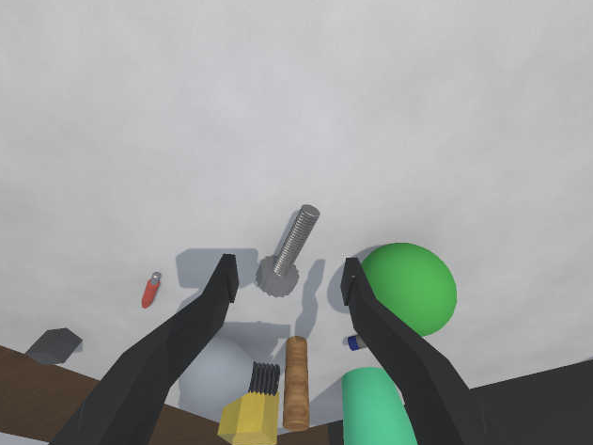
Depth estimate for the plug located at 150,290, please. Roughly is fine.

18 centimeters

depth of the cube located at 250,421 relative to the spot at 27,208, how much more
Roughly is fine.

10 centimeters

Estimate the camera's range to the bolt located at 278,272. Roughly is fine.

15 centimeters

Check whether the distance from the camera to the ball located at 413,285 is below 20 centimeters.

yes

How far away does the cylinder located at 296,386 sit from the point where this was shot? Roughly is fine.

19 centimeters

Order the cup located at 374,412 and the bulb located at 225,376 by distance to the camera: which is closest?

the bulb

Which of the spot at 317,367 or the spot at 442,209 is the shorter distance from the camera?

the spot at 442,209

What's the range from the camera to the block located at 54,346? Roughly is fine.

21 centimeters

